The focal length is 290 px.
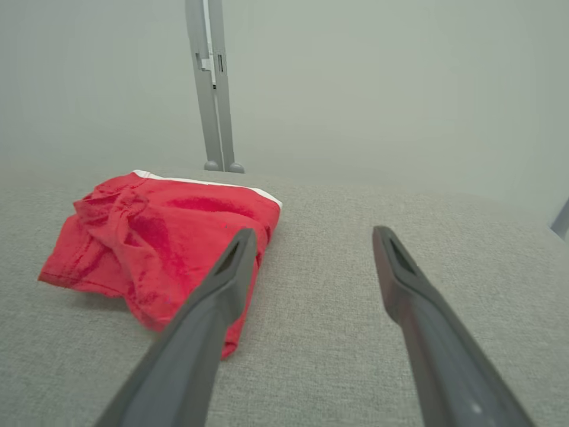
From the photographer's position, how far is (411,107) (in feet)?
2.212

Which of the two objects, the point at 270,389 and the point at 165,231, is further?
the point at 165,231

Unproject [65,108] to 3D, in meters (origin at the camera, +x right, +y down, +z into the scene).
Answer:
(-0.577, -0.278, 0.793)

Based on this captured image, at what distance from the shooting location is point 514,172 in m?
0.716

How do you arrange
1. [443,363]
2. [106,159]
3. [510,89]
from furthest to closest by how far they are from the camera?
1. [106,159]
2. [510,89]
3. [443,363]

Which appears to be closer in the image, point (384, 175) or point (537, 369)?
point (537, 369)

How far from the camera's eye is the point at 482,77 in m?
0.619

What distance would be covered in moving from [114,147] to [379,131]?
715 mm

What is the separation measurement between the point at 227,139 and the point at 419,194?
0.528m

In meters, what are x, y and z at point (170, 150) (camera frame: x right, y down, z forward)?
(-0.309, -0.171, 0.819)

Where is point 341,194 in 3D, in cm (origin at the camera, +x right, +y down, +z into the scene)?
(7.9, -2.6, 40.4)

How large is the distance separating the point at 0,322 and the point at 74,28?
73.4cm

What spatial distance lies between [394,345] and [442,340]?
0.171 metres

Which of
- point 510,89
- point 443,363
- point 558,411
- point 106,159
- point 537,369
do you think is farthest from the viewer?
point 106,159

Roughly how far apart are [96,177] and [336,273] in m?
0.367

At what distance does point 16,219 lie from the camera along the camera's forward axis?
335mm

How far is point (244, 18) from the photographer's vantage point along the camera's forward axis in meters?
0.628

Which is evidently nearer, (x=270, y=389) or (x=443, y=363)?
(x=443, y=363)

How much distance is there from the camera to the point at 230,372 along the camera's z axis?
197 millimetres

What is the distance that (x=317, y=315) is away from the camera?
0.233 meters

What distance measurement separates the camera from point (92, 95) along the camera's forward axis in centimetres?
76.4

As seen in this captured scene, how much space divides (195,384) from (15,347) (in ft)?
0.761

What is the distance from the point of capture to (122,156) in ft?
2.782
